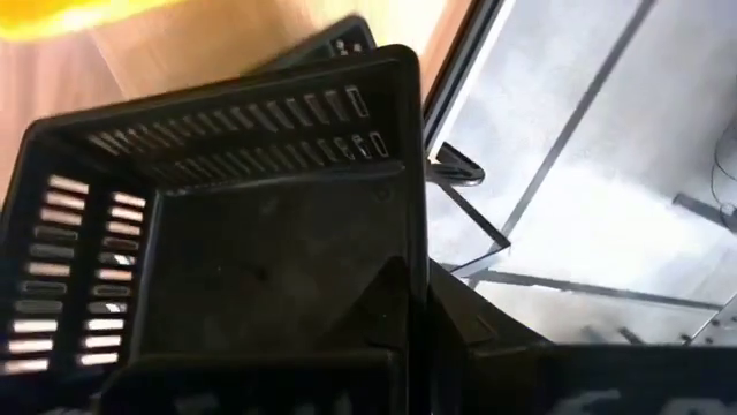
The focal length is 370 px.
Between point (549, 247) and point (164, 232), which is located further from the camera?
point (549, 247)

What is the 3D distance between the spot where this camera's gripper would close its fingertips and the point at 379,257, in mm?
44

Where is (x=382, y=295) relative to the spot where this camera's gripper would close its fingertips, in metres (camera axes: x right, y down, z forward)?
(-0.009, -0.001, -0.032)

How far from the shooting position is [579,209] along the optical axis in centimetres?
212.9

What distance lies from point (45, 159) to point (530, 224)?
2.095m

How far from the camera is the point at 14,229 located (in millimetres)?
139

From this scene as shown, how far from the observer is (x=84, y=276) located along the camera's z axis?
160 millimetres

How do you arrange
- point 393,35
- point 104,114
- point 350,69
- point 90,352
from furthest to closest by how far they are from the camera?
point 393,35 > point 90,352 > point 104,114 > point 350,69

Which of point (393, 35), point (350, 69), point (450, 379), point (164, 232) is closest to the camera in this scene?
point (450, 379)

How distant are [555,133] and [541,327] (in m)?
1.501

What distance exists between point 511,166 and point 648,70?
84.6 centimetres

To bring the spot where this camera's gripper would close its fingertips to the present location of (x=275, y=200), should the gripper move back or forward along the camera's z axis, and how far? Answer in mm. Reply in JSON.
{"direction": "forward", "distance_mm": 65}

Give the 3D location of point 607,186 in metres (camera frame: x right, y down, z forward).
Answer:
(1.323, -0.135, 2.129)

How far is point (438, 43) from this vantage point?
1.142 ft

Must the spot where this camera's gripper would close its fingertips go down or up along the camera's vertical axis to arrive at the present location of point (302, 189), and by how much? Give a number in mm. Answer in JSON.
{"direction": "up", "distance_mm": 28}

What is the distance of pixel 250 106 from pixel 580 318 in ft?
10.559

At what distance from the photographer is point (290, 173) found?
0.171 metres

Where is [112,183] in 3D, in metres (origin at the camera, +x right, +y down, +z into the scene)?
(-0.121, -0.012, 0.171)

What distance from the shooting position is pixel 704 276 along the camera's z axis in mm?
3295

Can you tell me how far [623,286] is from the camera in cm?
281.8

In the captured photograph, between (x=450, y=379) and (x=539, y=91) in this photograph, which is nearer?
(x=450, y=379)

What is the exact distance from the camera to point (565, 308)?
2630 millimetres

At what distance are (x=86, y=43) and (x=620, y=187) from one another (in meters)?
2.530

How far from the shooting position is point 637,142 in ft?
6.728

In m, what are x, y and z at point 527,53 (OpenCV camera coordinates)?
(0.609, -0.625, 1.493)

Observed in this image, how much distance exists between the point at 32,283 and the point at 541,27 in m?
1.702

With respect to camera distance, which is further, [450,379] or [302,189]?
[302,189]
